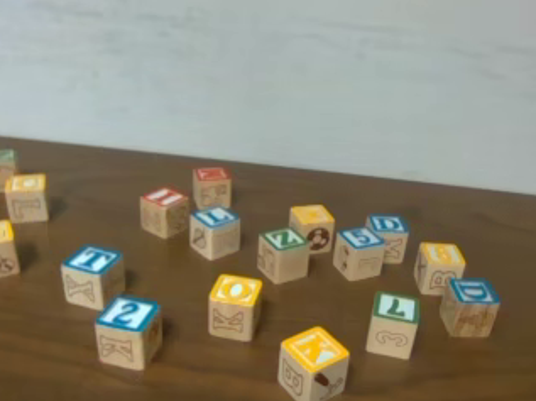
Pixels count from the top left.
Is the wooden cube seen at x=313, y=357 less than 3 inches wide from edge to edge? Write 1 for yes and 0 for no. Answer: 1
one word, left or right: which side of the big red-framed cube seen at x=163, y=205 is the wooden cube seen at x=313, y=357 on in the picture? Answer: Right
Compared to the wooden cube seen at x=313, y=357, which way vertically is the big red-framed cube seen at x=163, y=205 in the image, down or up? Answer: Up
